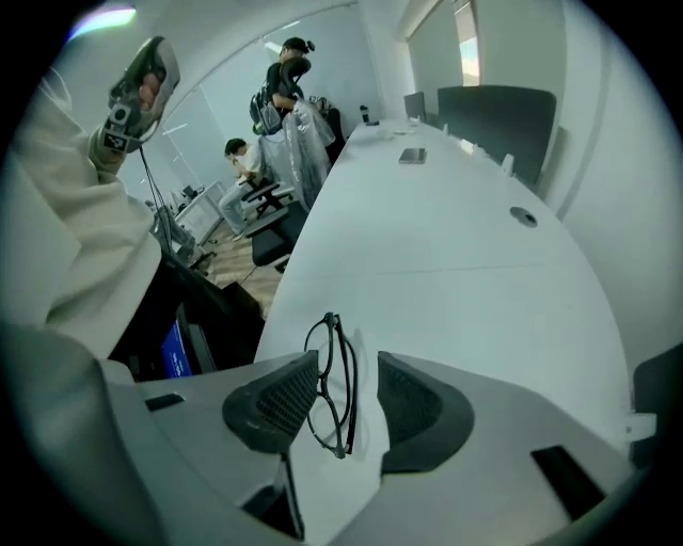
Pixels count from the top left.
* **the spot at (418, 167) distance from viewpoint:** 40.8 cm.
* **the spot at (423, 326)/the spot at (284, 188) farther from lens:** The spot at (284, 188).
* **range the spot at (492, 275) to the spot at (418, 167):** 39.4 cm.
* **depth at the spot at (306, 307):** 22.8 cm.
